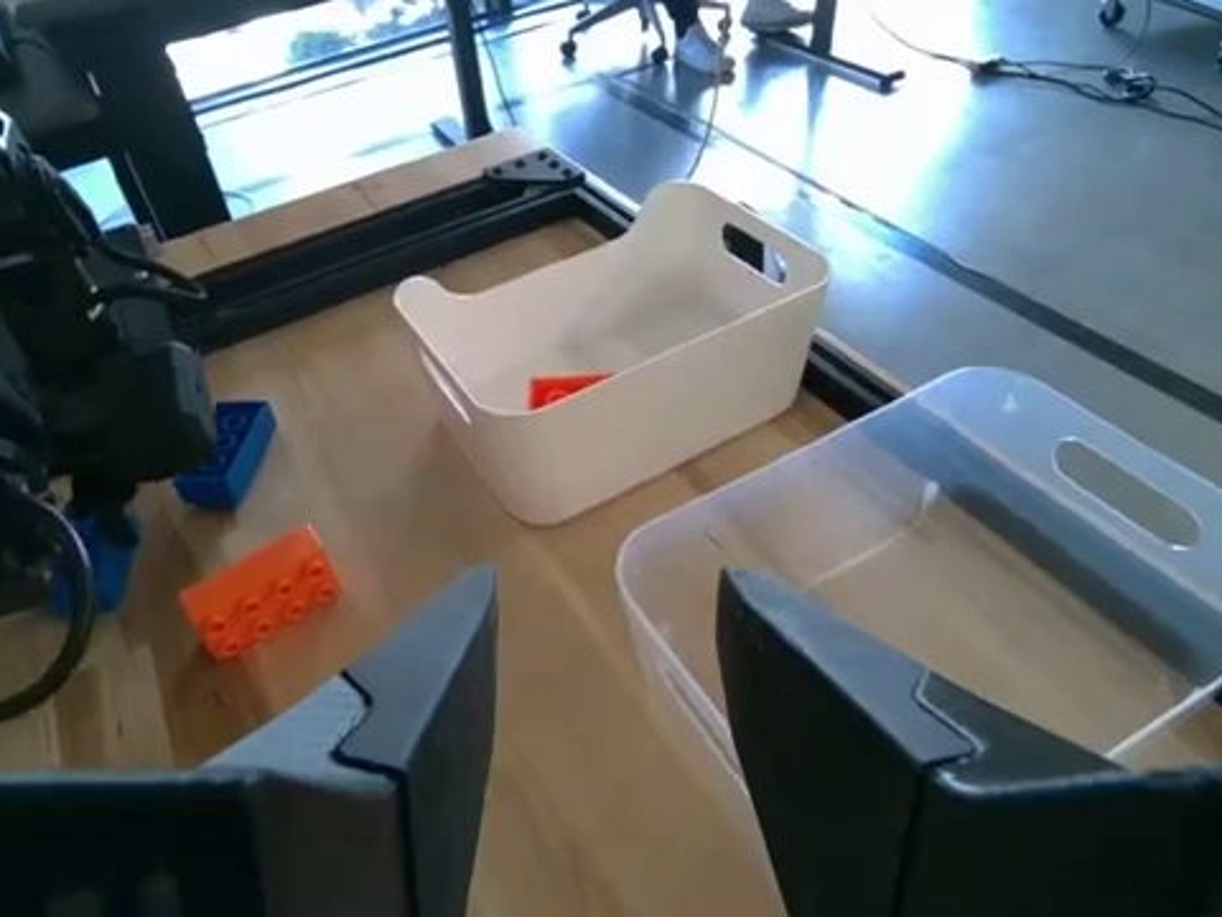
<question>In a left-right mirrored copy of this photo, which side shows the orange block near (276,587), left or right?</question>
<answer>Right</answer>
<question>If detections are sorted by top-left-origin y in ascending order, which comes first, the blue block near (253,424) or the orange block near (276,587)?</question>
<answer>The blue block</answer>
